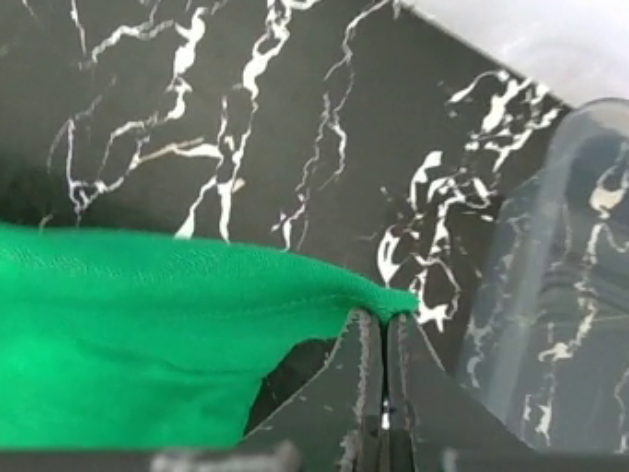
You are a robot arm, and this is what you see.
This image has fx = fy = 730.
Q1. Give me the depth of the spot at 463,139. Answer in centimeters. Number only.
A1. 39.8

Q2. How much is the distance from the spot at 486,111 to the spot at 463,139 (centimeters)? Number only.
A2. 2.4

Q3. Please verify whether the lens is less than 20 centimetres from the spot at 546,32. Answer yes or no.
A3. no

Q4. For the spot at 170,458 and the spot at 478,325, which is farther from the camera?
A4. spot at 478,325

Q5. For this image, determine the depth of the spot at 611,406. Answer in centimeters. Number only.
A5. 40.3

